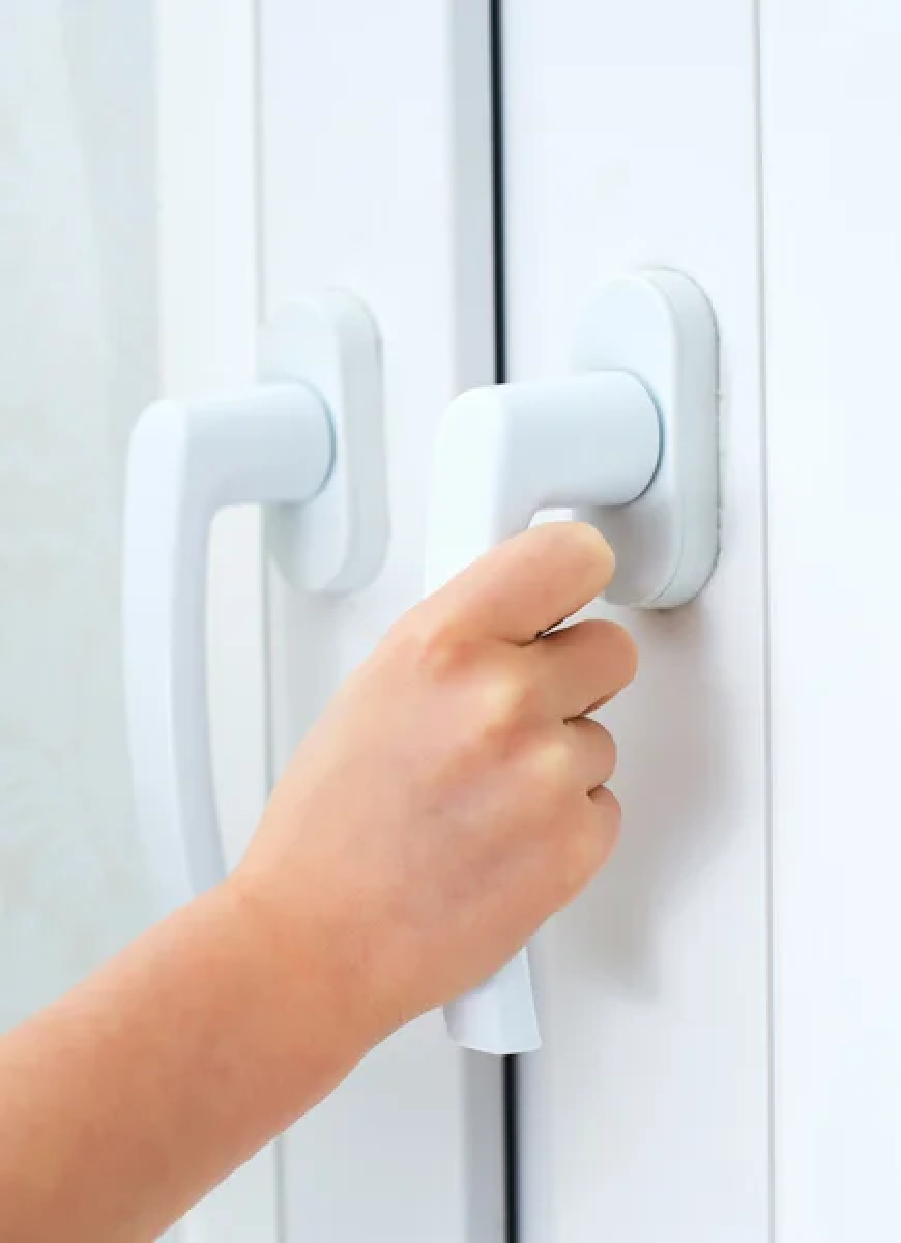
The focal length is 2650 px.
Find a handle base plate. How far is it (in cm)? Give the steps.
Pixel: (686, 413)
Edge pixels: (653, 272), (670, 608)
Apparent span = √((670 - 653)² + (608 - 272)²) = 336 px
Physical span ≈ 6.8 cm
Depth = focal length · physical span / apparent span = 2650 · 6.8 / 336 = 53.6 cm
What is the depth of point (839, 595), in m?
0.505
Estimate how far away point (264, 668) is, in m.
0.673
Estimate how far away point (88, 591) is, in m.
0.693
